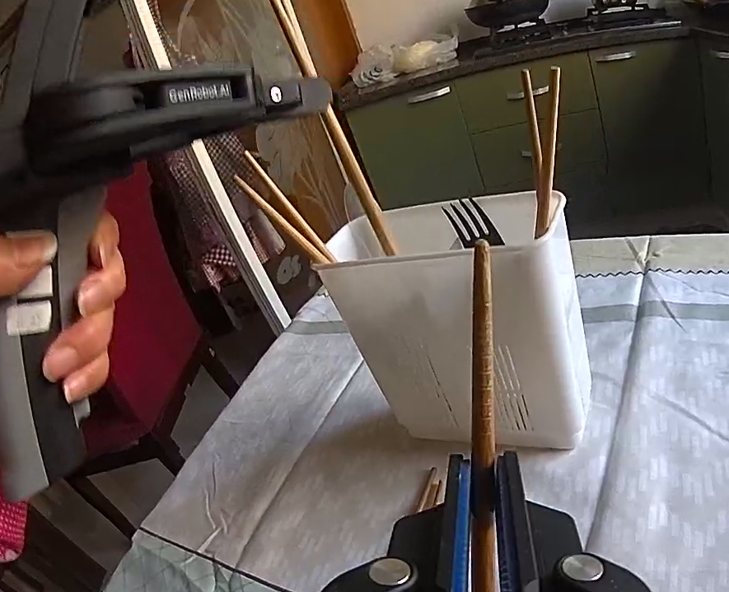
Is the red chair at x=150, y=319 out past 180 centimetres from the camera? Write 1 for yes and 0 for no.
0
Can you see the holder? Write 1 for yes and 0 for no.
1
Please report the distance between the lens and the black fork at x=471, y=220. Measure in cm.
29.9 centimetres
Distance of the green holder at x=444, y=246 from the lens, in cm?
This image doesn't seem to have a green holder in it.
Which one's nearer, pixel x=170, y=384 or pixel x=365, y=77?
pixel x=170, y=384
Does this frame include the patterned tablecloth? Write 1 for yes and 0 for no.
1
